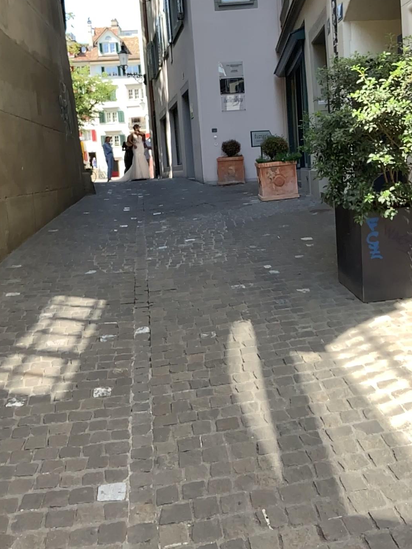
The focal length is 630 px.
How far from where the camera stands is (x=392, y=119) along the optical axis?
3758 millimetres

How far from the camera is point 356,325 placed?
3734 mm

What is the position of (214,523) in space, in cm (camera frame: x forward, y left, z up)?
(220, -3, -84)

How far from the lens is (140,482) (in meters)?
2.46

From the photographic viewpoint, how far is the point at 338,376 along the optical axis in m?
3.10

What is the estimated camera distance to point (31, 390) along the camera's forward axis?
3.25 meters

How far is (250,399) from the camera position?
2.99 metres

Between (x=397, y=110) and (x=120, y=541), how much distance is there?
9.03ft

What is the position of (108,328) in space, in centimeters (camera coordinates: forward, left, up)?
(411, 62, -34)

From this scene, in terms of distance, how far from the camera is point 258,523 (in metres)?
2.17

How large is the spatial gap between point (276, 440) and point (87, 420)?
34.5 inches

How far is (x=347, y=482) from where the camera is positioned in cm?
231

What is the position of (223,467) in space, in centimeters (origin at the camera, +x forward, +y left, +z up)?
(250, -7, -74)

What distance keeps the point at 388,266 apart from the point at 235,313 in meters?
1.05

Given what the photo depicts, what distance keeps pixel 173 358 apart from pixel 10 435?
102 centimetres

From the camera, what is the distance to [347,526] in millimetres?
2099
